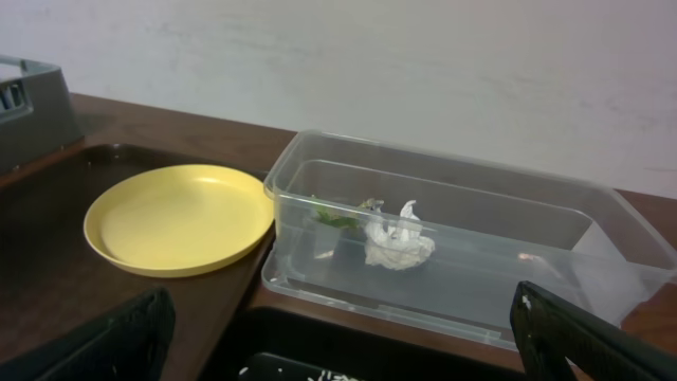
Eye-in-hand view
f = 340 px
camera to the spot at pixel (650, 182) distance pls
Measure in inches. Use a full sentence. The distance from the camera to the spot at pixel (650, 182) is 22.0 in.
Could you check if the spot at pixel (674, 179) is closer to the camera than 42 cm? No.
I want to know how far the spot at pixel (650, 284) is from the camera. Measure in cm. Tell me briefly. The depth of the spot at pixel (650, 284) is 23.8 cm.
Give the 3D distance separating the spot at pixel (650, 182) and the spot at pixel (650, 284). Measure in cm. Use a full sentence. The spot at pixel (650, 284) lies at a distance from the spot at pixel (650, 182) of about 44.3 cm.
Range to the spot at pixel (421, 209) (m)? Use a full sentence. Relative to the camera, the spot at pixel (421, 209) sits at a depth of 0.384 m.
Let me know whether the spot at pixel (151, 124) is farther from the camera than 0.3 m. Yes.
